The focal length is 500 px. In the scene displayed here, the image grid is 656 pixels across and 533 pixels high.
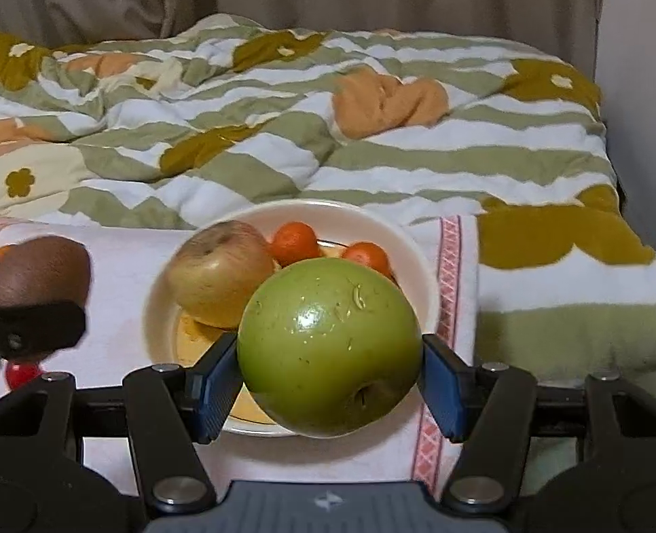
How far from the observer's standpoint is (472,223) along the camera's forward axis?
42.1cm

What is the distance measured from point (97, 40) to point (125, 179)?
861mm

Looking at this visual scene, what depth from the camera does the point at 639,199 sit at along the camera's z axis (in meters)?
0.919

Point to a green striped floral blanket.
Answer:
(252, 132)

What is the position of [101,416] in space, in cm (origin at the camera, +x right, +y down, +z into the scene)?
(-4.4, 3.0, 8.9)

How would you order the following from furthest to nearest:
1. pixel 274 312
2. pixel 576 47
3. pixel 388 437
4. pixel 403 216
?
pixel 576 47 > pixel 403 216 > pixel 388 437 > pixel 274 312

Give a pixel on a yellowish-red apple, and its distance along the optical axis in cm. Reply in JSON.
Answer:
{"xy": [221, 271], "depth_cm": 30.9}

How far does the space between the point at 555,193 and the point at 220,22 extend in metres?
1.059

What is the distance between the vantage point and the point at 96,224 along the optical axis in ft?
2.436

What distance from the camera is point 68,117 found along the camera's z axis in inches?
39.44

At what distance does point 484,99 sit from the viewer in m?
0.906

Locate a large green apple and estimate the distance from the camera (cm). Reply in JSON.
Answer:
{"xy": [330, 346], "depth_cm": 11.6}

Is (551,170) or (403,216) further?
(551,170)

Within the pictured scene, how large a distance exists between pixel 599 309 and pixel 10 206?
0.951 m

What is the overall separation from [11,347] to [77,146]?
891mm

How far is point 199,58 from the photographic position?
112.8 cm

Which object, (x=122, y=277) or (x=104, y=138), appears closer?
(x=122, y=277)

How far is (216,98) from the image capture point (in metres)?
1.015

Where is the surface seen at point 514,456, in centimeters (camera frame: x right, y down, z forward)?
(2.7, 2.8, 6.7)

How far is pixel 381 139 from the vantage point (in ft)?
2.833
